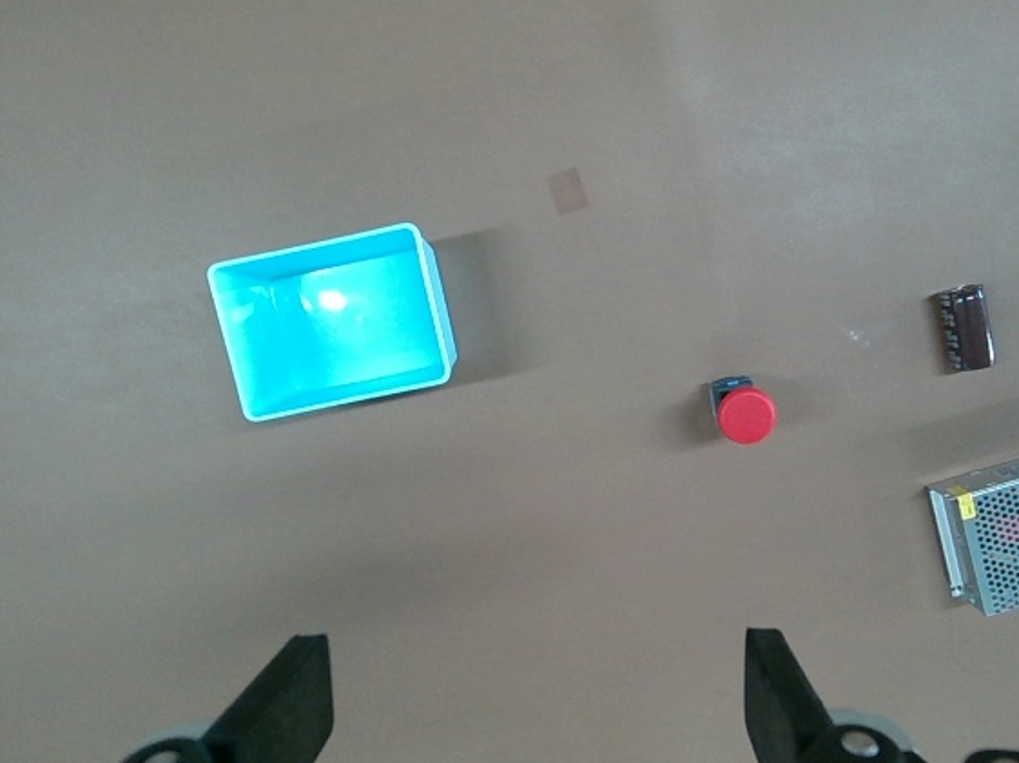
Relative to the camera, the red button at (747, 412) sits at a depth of 48.1 cm.
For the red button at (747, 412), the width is 4.0 cm.
